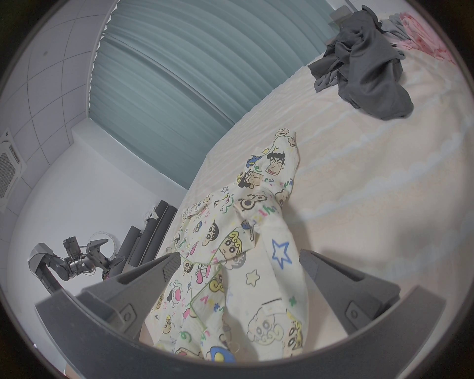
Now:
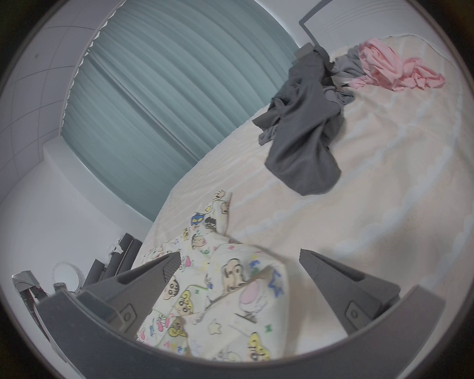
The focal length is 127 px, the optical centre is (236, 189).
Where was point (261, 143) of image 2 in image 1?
[317, 90]
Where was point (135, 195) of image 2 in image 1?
[169, 163]
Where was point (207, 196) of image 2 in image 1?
[260, 143]
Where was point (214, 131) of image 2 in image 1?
[250, 93]
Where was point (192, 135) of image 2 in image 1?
[227, 98]
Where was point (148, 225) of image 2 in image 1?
[184, 190]
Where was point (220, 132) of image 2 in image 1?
[256, 94]
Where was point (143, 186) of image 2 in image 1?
[178, 154]
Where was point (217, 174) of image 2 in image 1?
[267, 124]
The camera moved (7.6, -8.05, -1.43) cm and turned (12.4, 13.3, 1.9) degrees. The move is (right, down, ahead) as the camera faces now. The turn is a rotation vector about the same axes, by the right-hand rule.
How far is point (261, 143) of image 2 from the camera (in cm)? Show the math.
Match in image 1: (317, 90)
Lens distortion: too large to triangulate
Depth by eye ≈ 39.0 cm
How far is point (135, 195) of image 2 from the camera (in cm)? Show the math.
Match in image 1: (169, 163)
Lens distortion: too large to triangulate
Depth by eye ≈ 180.1 cm
